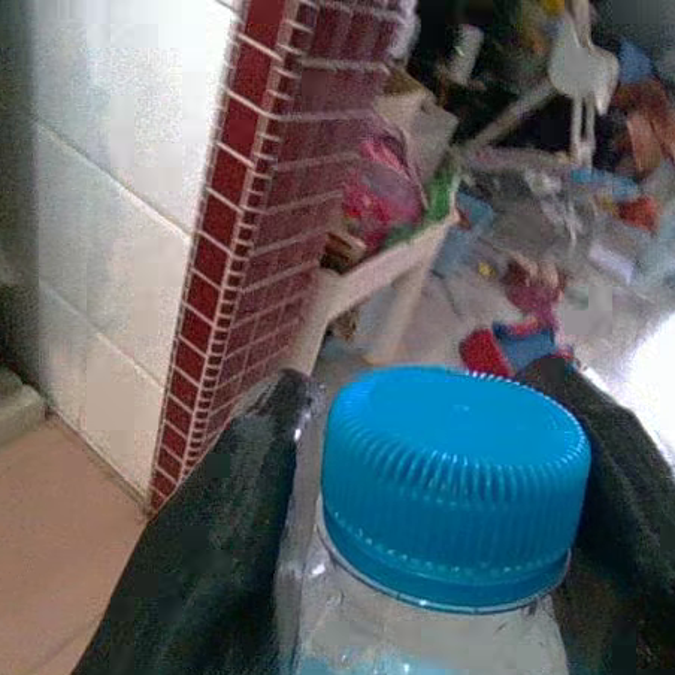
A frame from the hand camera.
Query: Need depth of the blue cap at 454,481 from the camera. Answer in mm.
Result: 59
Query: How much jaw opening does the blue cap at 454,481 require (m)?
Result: 0.028
